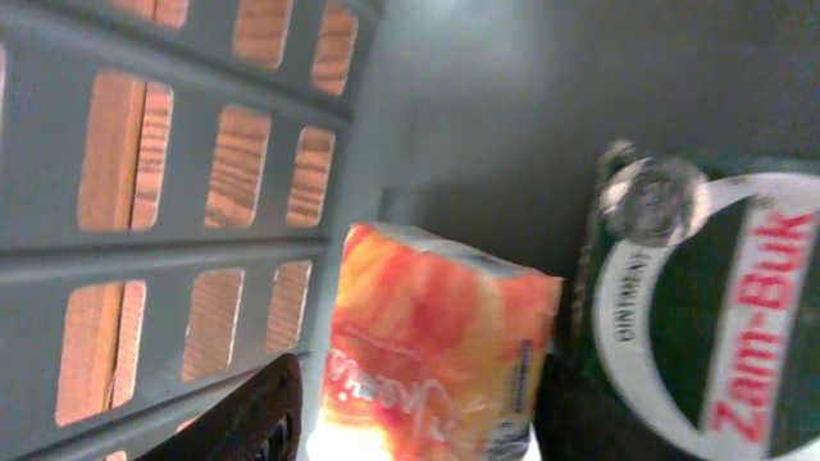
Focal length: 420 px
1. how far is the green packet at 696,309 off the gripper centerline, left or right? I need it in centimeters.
Just about 5.6 cm to the right.
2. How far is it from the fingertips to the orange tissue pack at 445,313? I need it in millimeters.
Looks like 25 mm.
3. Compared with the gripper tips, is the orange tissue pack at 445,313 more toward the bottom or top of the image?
The orange tissue pack at 445,313 is closer to the top edge than the gripper tips.
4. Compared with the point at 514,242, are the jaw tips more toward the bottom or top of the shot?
The jaw tips are nearer the bottom of the shot than the point at 514,242.
